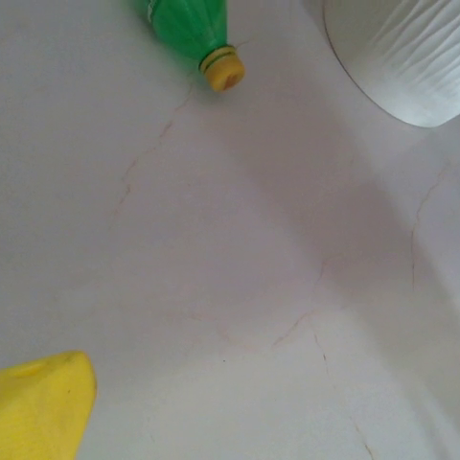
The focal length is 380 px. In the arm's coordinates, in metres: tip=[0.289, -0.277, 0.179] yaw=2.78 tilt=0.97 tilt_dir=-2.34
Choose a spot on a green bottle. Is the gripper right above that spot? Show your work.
Green bottle: at (191, 26)
Going straight down, the gripper lands at: (145, 383)
Gap right in the image ~ -0.009 m, ignoring height (the point only appears right of the landing spot because of the viewpoint)
Gap up in the image ~ 0.242 m
Image right, in the arm's axes = (cos(yaw), sin(yaw)) = (cos(2.78), sin(2.78)) = (-0.935, 0.354)
Image up, in the arm's axes = (-sin(yaw), cos(yaw)) = (-0.354, -0.935)
Move = gap right * image right + gap up * image up = -0.009 * (-0.935, 0.354) + 0.242 * (-0.354, -0.935) = (-0.077, -0.229) m
Target = tip + move = (0.289, -0.277) + (-0.077, -0.229) = (0.212, -0.506) m
Distance to move = sqrt((-0.077)**2 + (-0.229)**2) = 0.242 m
Lined up (within 0.02 m)? 0.242 >= 0.02, so no
